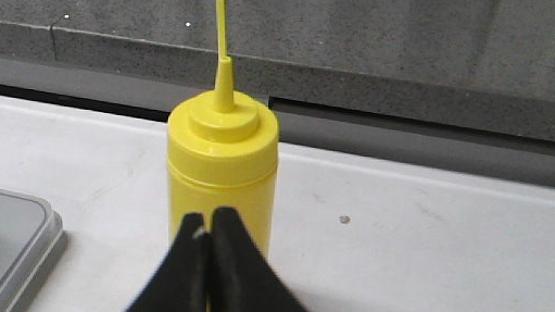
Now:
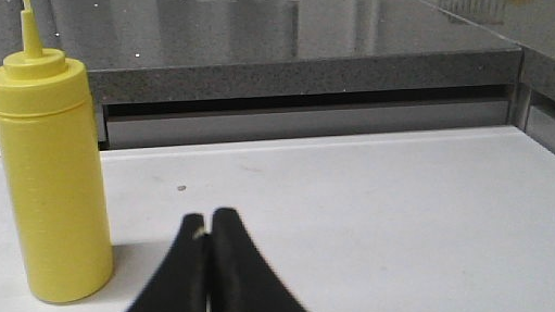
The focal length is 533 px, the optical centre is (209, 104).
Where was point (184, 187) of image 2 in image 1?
[347, 219]
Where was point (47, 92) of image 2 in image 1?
[233, 166]
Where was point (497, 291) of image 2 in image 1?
out of view
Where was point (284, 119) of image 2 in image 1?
[483, 153]
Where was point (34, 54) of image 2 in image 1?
[223, 106]
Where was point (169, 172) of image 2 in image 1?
[332, 190]
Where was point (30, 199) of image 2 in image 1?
hidden
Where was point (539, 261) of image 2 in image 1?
out of view
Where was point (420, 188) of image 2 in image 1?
out of view
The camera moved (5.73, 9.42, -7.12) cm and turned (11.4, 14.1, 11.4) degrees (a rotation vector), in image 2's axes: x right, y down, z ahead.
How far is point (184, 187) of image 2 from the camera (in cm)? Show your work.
Same point in image 1: (347, 219)
Lens distortion: small
Without the rotation = (347, 219) rotated by (-11.4, -14.1, -11.4) degrees = (248, 311)
Shift in y = 311 - 187 = 124 px
Pixels from centre = 311 - 104 = 207 px
Depth = (focal length * move down - pixels from centre * move ahead) / shift = (533 * 9.42 - 207 * (-7.12)) / 124 = (5020.86 - (-1473.84)) / 124 = 6494.7 / 124 = 52.4 cm
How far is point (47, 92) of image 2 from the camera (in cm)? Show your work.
Same point in image 1: (233, 166)
Lens distortion: small
Without the rotation = (233, 166) rotated by (-11.4, -14.1, -11.4) degrees = (123, 286)
Shift in y = 286 - 92 = 194 px
Pixels from centre = 286 - 104 = 182 px
Depth = (focal length * move down - pixels from centre * move ahead) / shift = (533 * 9.42 - 182 * (-7.12)) / 194 = (5020.86 - (-1295.84)) / 194 = 6316.7 / 194 = 32.6 cm
